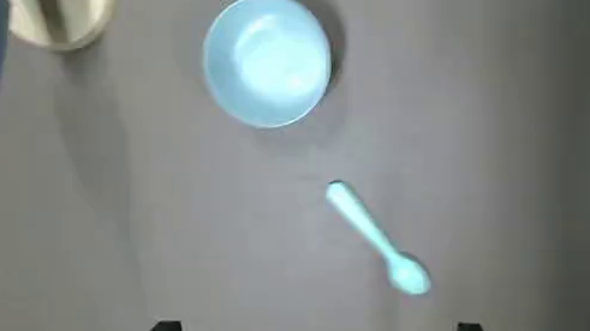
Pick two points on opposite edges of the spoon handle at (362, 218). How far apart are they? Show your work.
Actual span: about 10.6 cm
Endpoints: (329, 184), (395, 253)
Apparent span = sqrt((395 - 329)^2 + (253 - 184)^2) = 95 px
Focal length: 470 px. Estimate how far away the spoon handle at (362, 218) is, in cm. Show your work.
Depth = focal length * actual span / apparent span = 470 * 10.6 / 95 = 52.4 cm
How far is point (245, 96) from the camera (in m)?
0.48
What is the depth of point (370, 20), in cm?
45.3
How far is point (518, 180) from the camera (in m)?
0.47
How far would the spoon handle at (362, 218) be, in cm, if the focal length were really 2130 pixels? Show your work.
Depth = focal length * actual span / apparent span = 2130 * 10.6 / 95 = 237.7 cm
